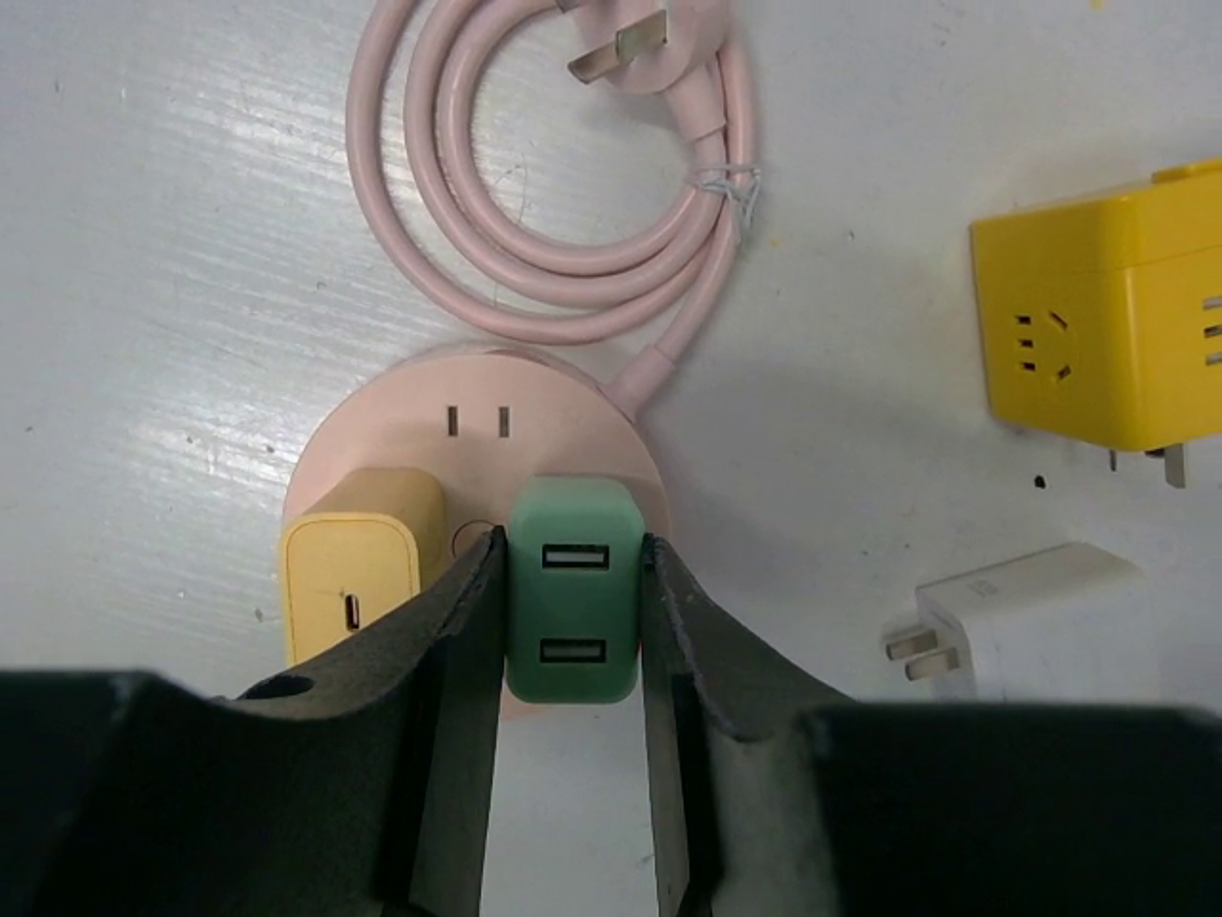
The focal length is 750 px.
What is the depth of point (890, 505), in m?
0.23
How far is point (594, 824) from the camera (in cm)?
24.5
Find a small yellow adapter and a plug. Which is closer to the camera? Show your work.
Small yellow adapter: at (1096, 287), depth ~ 16.7 cm
Plug: at (1051, 625), depth ~ 20.9 cm
Compare the depths: 16.7 < 20.9
Closer: small yellow adapter
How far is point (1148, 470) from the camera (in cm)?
23.5
